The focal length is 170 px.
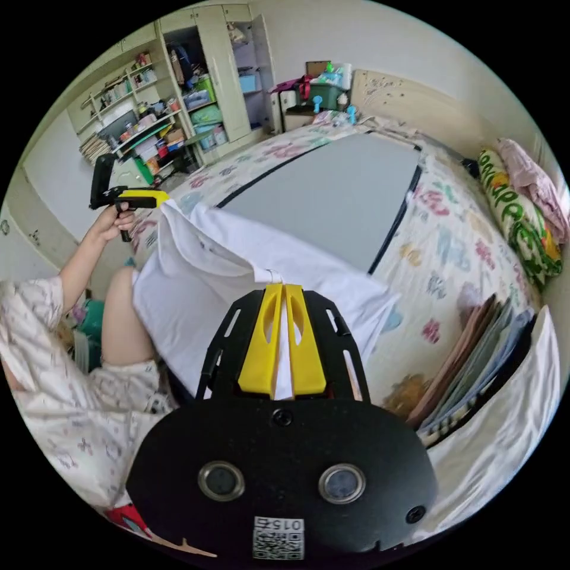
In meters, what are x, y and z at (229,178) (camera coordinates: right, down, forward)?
(-0.322, -0.641, 0.781)

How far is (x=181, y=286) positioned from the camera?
479mm

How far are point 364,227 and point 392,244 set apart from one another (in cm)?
11.1

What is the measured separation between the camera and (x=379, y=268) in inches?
17.39

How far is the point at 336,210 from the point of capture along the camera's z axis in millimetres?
541

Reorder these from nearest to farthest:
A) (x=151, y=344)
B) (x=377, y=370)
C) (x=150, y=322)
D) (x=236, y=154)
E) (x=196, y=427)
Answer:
(x=196, y=427)
(x=377, y=370)
(x=150, y=322)
(x=151, y=344)
(x=236, y=154)

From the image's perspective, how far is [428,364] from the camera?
0.32 metres

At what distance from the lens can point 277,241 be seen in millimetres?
498

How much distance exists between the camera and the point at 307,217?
0.54 metres

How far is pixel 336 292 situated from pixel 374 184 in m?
0.59

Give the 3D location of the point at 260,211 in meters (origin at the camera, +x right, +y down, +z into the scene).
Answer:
(-0.097, -0.308, 0.586)

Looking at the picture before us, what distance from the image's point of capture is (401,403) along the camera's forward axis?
11.64 inches

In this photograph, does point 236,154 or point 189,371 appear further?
point 236,154

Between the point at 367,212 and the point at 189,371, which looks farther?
the point at 367,212

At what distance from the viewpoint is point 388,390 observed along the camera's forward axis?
0.32 metres

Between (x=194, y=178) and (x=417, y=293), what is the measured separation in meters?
1.37

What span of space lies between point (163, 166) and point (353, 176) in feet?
11.75

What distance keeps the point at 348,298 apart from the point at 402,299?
0.561ft

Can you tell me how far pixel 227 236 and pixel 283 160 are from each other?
2.232 ft

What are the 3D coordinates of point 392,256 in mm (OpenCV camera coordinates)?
(336, -112, 458)

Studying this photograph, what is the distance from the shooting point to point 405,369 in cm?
33.0

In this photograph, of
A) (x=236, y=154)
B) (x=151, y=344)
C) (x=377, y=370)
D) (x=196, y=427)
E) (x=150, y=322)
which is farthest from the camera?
(x=236, y=154)
